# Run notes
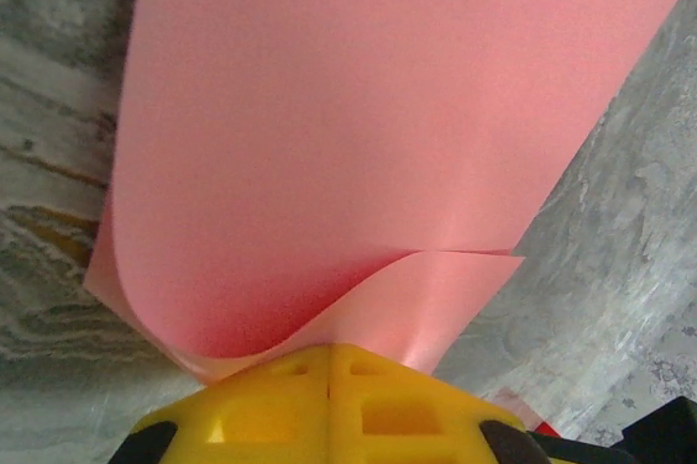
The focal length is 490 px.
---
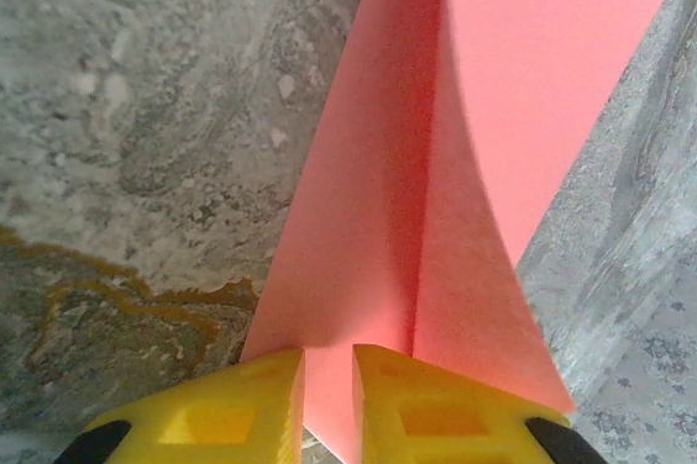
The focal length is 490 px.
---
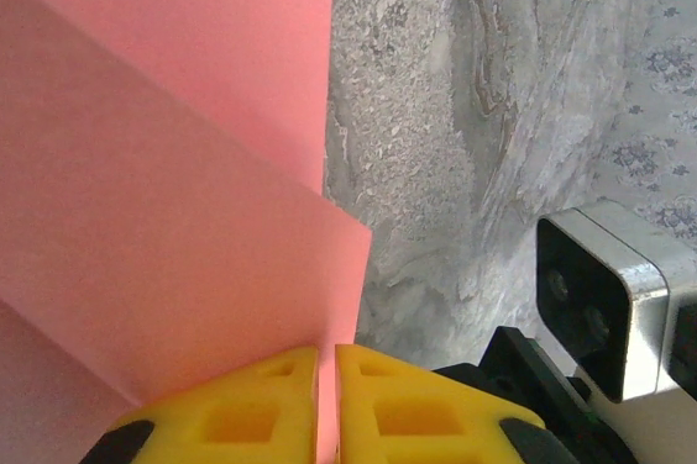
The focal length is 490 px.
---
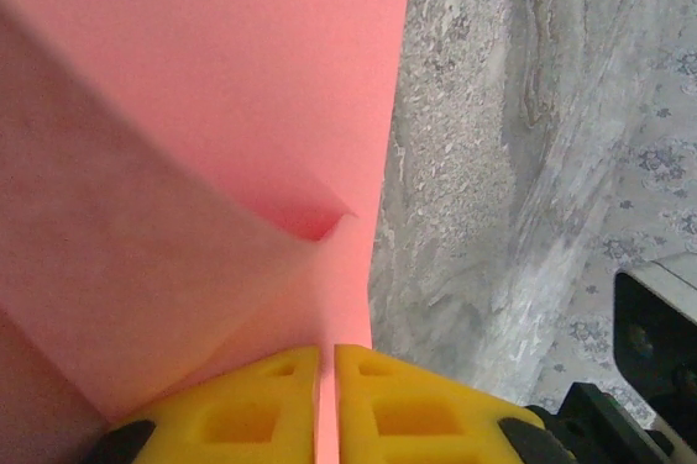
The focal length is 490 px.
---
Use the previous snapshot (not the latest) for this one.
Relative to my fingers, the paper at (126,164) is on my left.
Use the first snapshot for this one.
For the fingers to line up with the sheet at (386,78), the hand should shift 8 mm to the right.
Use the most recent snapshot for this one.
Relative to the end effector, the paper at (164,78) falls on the left.
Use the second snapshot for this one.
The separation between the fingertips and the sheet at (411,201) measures 37 mm.
